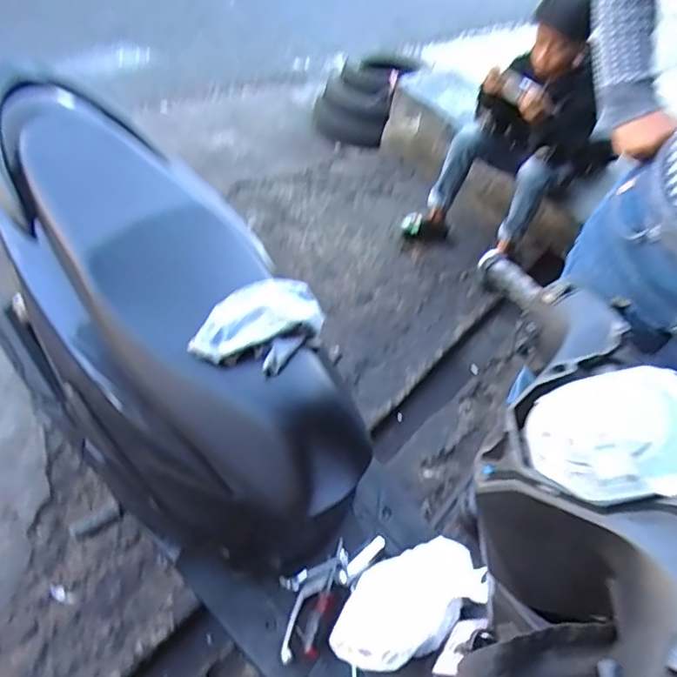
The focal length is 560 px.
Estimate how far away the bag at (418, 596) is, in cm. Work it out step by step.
Edge pixels: (347, 663), (466, 547)
Physical size: about 23.5 cm
Apparent size = sqrt((466 - 347)^2 + (663 - 547)^2) = 166 px
Depth = focal length * physical size / apparent size = 560 * 23.5 / 166 = 79.3 cm
